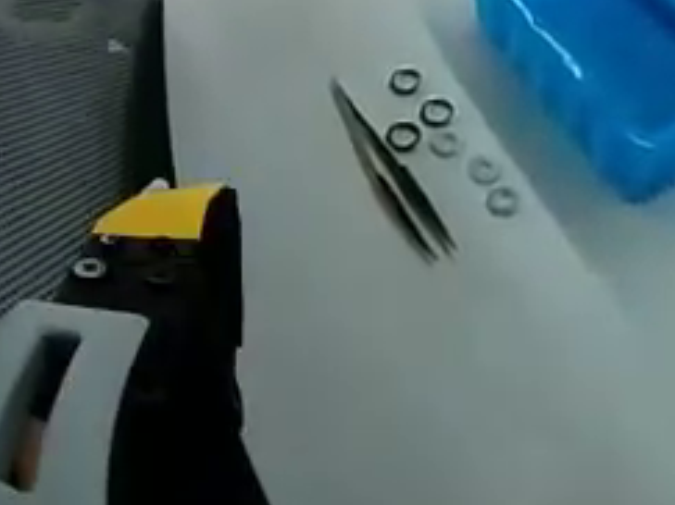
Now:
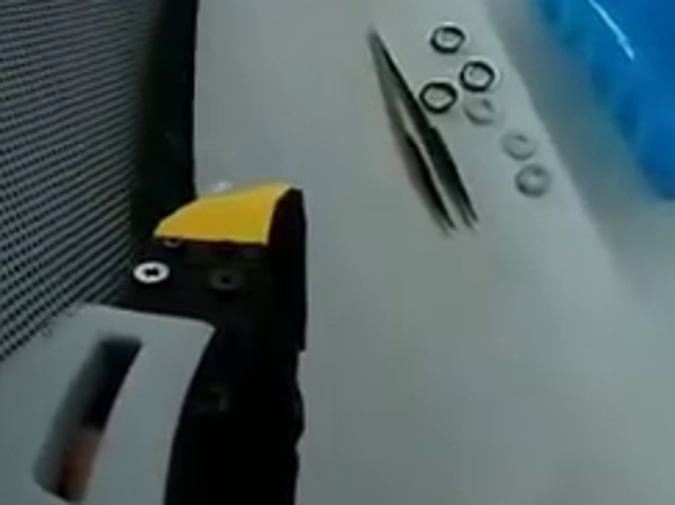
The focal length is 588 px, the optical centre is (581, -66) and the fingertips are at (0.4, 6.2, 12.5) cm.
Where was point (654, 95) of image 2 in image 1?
[605, 108]
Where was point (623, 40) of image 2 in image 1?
[569, 60]
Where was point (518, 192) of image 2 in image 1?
[490, 216]
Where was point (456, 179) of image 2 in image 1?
[430, 211]
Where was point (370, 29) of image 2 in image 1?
[332, 81]
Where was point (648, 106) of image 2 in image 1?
[600, 119]
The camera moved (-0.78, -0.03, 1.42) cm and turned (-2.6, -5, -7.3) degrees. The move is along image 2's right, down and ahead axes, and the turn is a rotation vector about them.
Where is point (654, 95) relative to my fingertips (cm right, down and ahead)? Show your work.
Same point in image 1: (605, 108)
Lens distortion: too large to triangulate
Depth: about 21.7 cm
Right of the camera: about 2.8 cm
Down from the camera: about 6.2 cm
From the fingertips = (right, down, depth) - fingertips = (2.8, 6.2, 21.7) - (0.4, 6.2, 12.5) = (2.4, 0.0, 9.2) cm
Between the fingers? no
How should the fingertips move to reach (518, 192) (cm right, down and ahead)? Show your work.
Same point in image 1: (490, 216)
Lens distortion: too large to triangulate
Depth: about 22.7 cm
Right of the camera: about -2.6 cm
Down from the camera: about 10.8 cm
From the fingertips = (right, down, depth) - fingertips = (-2.6, 10.8, 22.7) - (0.4, 6.2, 12.5) = (-3.0, 4.6, 10.2) cm
Between the fingers? no
